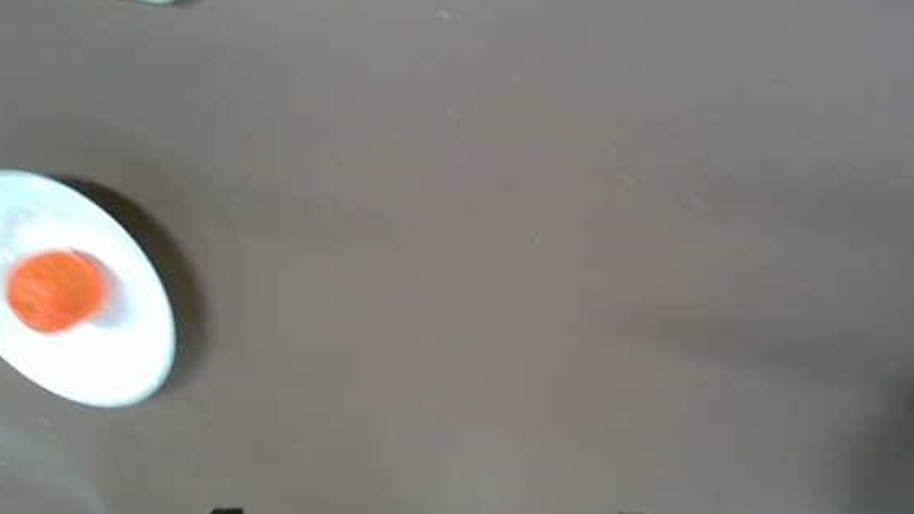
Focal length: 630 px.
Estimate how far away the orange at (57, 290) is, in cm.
55.2
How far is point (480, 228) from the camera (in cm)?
47.6
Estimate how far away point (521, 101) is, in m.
0.430
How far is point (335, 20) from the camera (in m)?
0.433
